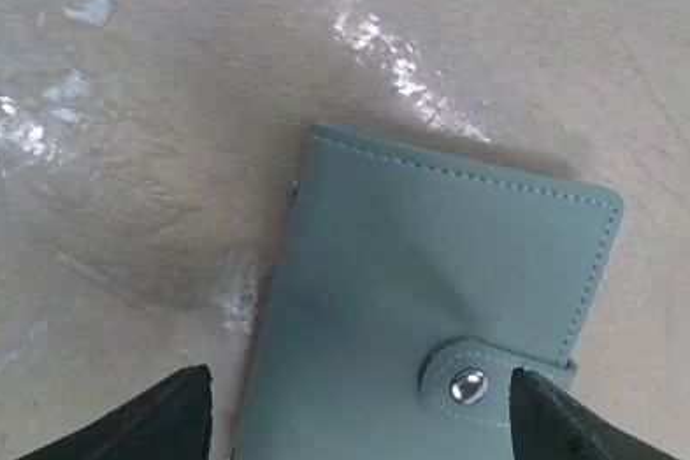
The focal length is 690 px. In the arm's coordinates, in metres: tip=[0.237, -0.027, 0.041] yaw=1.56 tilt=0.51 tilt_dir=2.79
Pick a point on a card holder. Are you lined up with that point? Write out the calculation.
Card holder: pixel (438, 273)
Where the gripper would land: (349, 354)
Offset right in the picture ≈ 0.021 m
Offset up in the picture ≈ 0.019 m
Picture right, in the arm's axes = (cos(yaw), sin(yaw)) = (cos(1.56), sin(1.56)) = (0.011, 1.000)
Picture up, in the arm's axes = (-sin(yaw), cos(yaw)) = (-1.000, 0.011)
Move = offset right × picture right + offset up × picture up = 0.021 × (0.011, 1.000) + 0.019 × (-1.000, 0.011) = (-0.019, 0.021) m
New position = tip + move = (0.237, -0.027) + (-0.019, 0.021) = (0.218, -0.006) m
Distance to move = √((-0.019)² + 0.021²) = 0.028 m
Lined up (within 0.02 m)? 0.028 ≥ 0.02, so no
